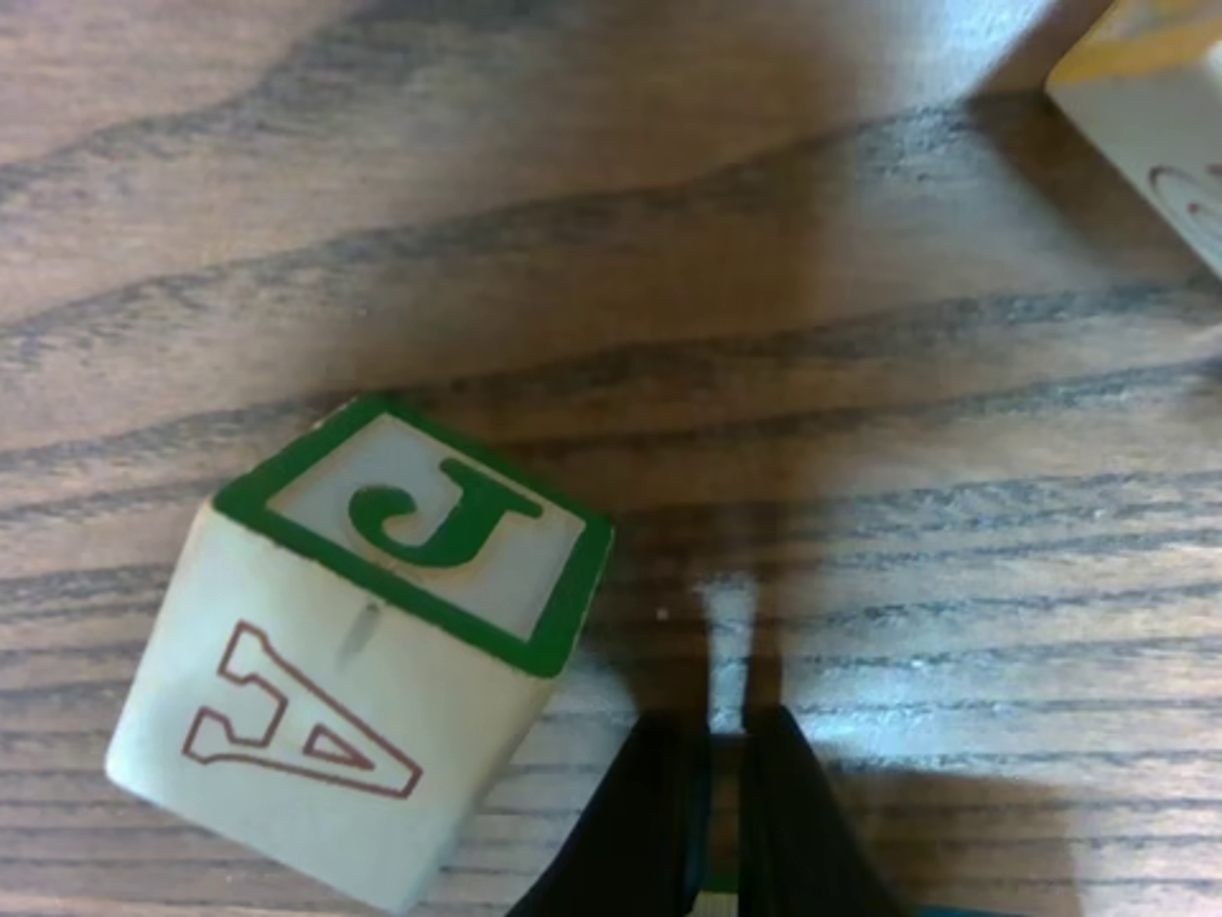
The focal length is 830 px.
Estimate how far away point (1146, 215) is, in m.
0.07
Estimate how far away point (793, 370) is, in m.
0.08
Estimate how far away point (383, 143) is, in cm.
7.8
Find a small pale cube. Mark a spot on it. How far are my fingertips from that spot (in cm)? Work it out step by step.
Where the fingertips would meet: at (686, 753), depth ~ 9.5 cm
Small pale cube: at (390, 569), depth ~ 6.4 cm
Ahead = object depth - fingertip depth = 6.4 - 9.5 = -3.1 cm
Right of the fingertips ~ -2.3 cm
Down from the fingertips ~ -2.5 cm
Total distance = sqrt(ahead**2 + right**2 + down**2) = sqrt((-3.1)**2 + (-2.3)**2 + (-2.5)**2) = 4.6 cm
